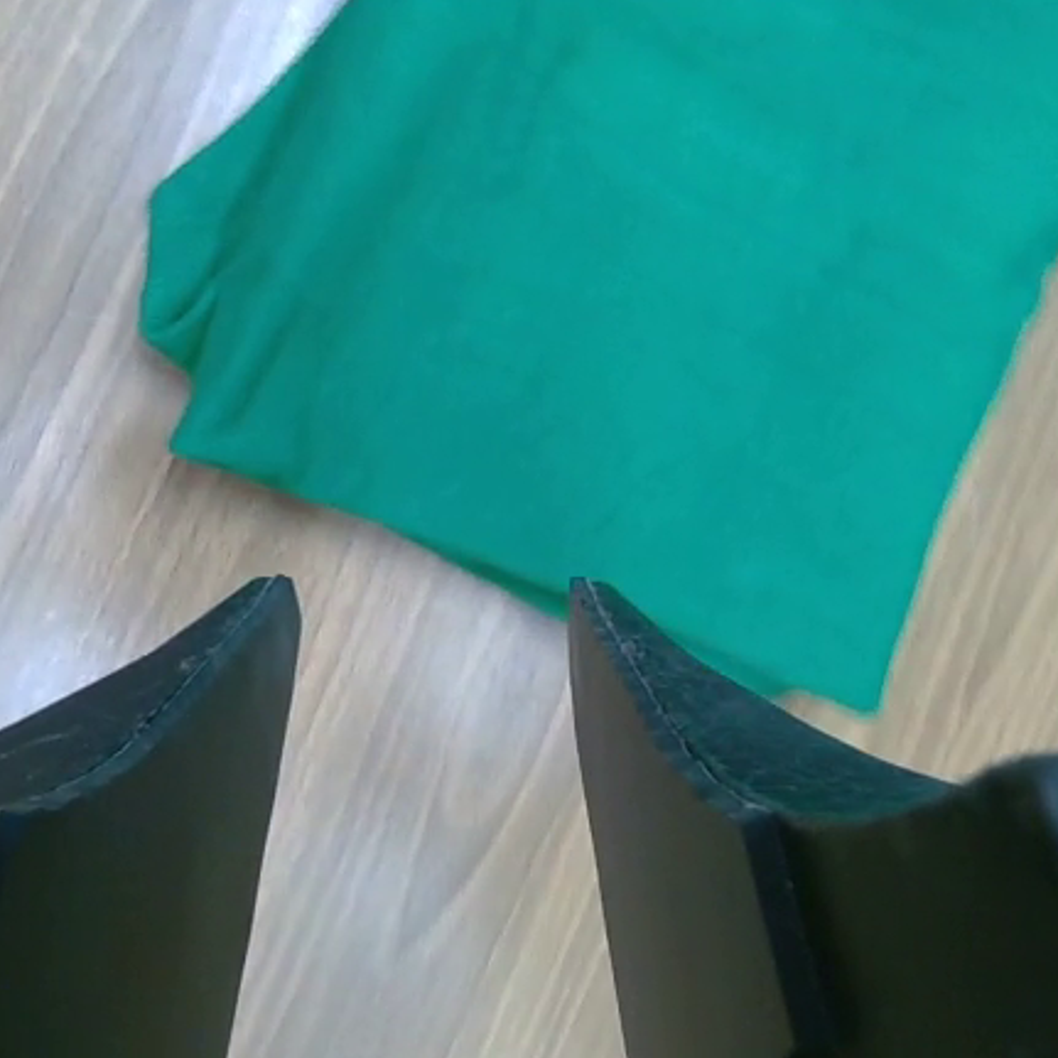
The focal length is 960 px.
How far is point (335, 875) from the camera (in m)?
0.246
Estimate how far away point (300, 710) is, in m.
0.240
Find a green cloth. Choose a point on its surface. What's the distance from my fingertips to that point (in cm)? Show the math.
Where the fingertips would meet: at (430, 597), depth ~ 14.9 cm
Green cloth: at (634, 244), depth ~ 22.6 cm
Forward = object depth - fingertip depth = 22.6 - 14.9 = 7.7 cm
Right of the fingertips ~ 4.5 cm
Down from the fingertips ~ -7.5 cm
Total distance = sqrt(forward**2 + right**2 + down**2) = sqrt(7.7**2 + 4.5**2 + (-7.5)**2) = 11.7 cm
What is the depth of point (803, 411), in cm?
23.1
